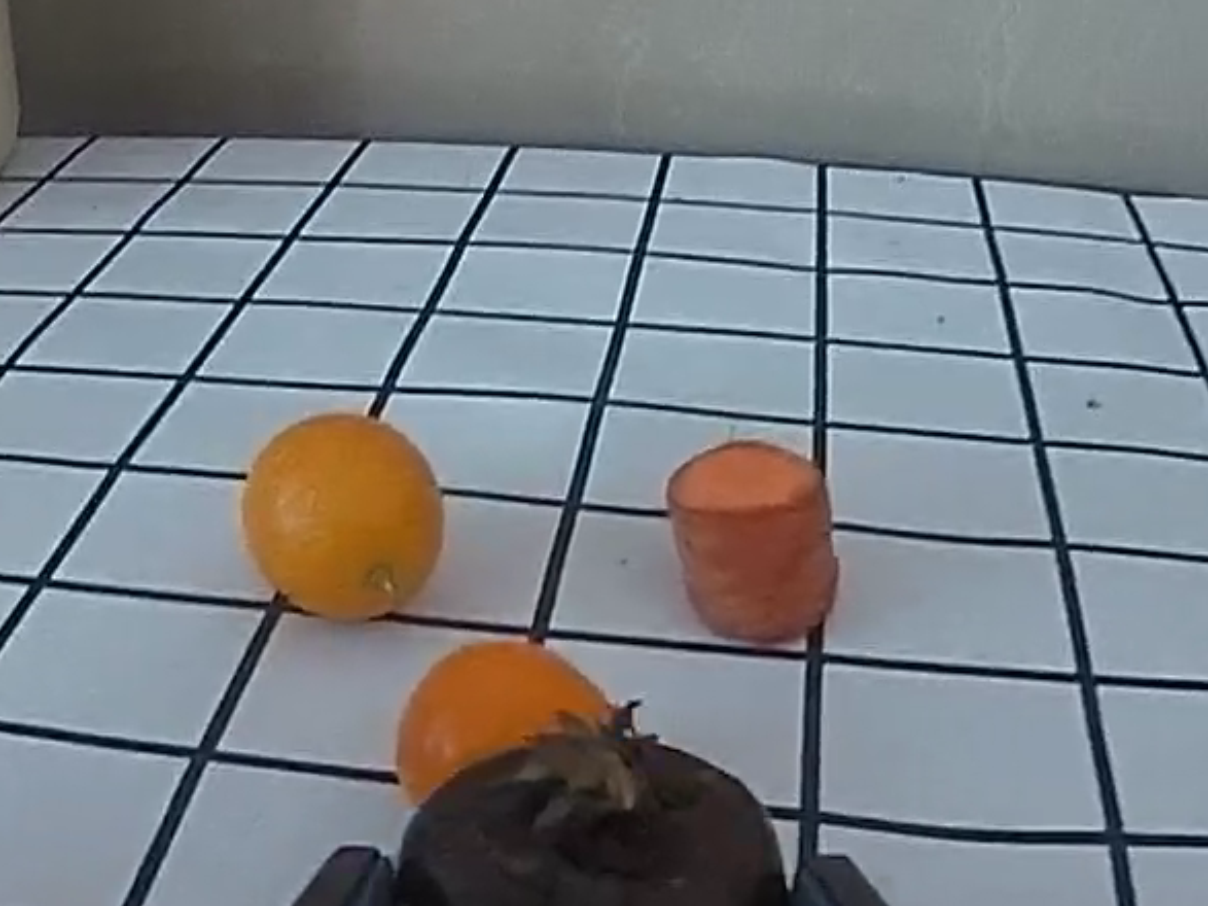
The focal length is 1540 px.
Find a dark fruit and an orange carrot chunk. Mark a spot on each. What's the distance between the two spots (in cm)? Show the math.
Dark fruit: at (591, 896), depth ≈ 13.5 cm
Orange carrot chunk: at (752, 515), depth ≈ 25.1 cm
Offset in the image plane ≈ 4.4 cm
Depth offset = 25.1 - 13.5 = 11.6 cm
Straight-line distance = √(offset in the image plane² + depth offset²) = √(4.4² + 11.6²) = 12.4 cm
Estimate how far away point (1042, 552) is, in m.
0.283
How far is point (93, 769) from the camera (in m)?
0.231
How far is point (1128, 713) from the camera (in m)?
0.243
